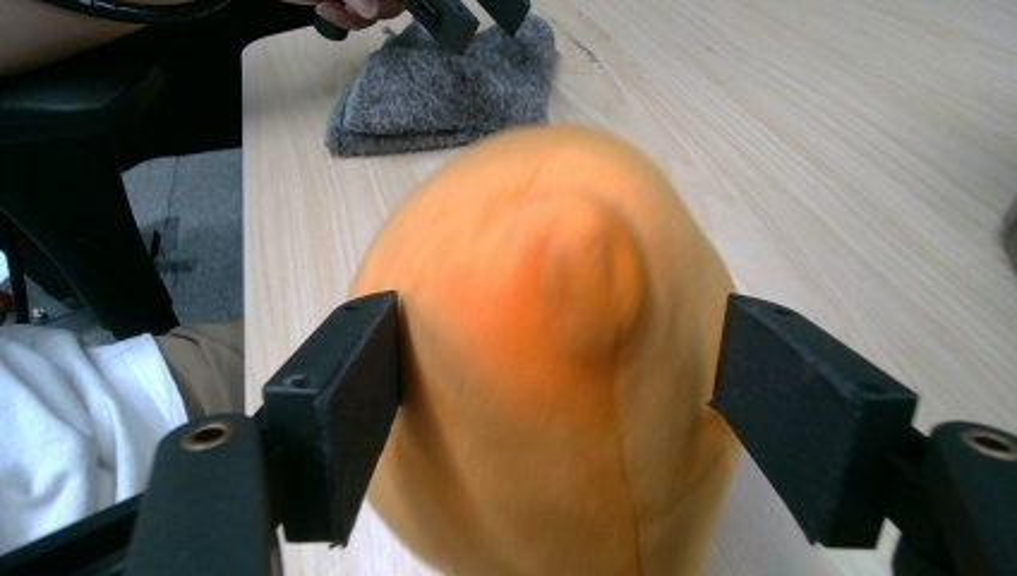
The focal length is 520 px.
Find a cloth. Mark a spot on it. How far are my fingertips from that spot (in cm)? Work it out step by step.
Where the fingertips would meet: at (549, 318), depth ≈ 11.2 cm
Cloth: at (428, 99), depth ≈ 31.9 cm
Ahead = object depth − fingertip depth = 31.9 − 11.2 = 20.7 cm
Right of the fingertips ≈ -5.8 cm
Down from the fingertips ≈ -12.2 cm
Straight-line distance = √(ahead² + right² + down²) = √(20.7² + (-5.8)² + (-12.2)²) = 24.7 cm
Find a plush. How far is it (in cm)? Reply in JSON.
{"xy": [560, 457], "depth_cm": 11.4}
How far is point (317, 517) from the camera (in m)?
0.070
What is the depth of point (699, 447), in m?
0.106
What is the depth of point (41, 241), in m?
0.411
